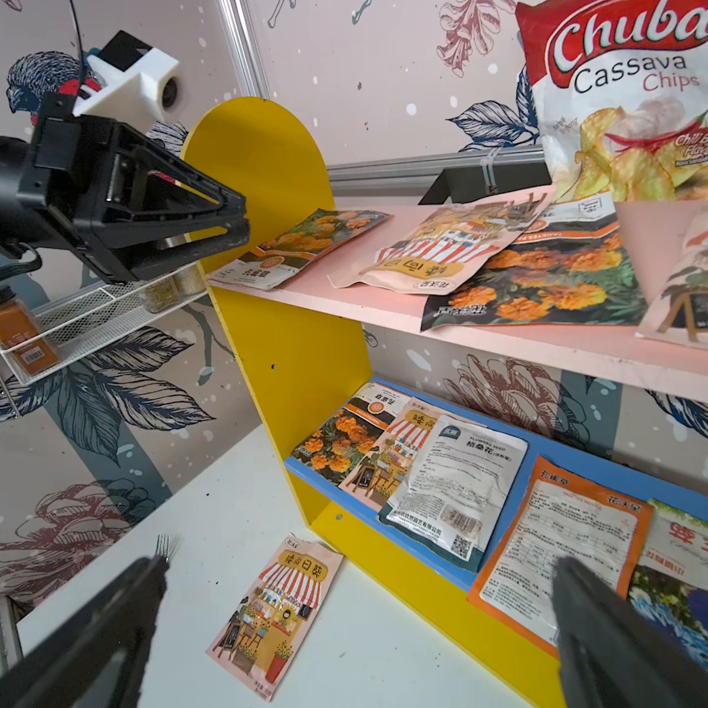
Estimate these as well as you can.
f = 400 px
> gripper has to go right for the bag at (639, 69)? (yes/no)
yes
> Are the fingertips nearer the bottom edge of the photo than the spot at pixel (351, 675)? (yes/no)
No.
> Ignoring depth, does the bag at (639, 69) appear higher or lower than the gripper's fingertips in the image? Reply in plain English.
The bag at (639, 69) is higher in the image.
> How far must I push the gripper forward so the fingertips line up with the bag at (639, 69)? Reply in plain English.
Along the gripper's pointing direction, the bag at (639, 69) lies ahead of the fingertips by 333 millimeters.
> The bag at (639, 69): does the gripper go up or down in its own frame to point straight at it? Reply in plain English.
In gripper coordinates, pointing straight at the bag at (639, 69) requires the gripper to move up.
